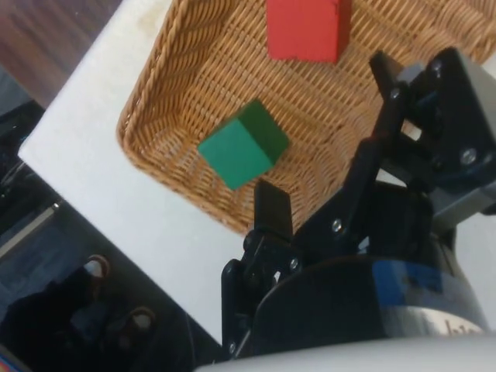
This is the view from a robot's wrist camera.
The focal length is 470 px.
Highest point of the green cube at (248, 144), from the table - 7 cm
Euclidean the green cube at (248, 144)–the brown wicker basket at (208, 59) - 9 cm
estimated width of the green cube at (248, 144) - 7 cm
